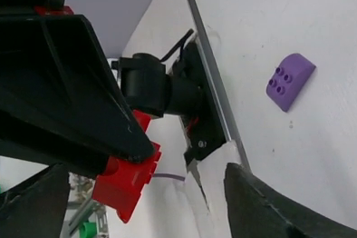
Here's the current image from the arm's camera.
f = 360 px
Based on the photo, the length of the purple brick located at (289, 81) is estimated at 5.8 cm.
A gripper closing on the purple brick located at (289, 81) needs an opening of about 3.6 cm.
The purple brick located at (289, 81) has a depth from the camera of 39.8 cm.
